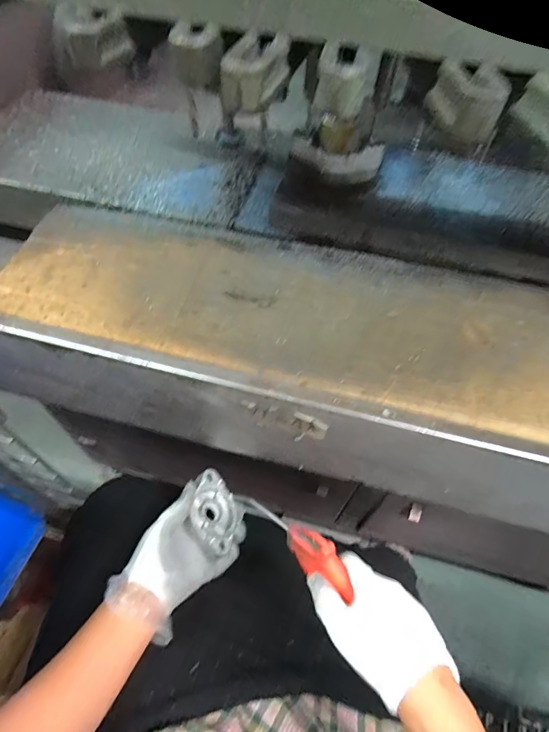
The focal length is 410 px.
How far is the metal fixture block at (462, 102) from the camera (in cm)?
25.3
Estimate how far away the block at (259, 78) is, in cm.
26.7
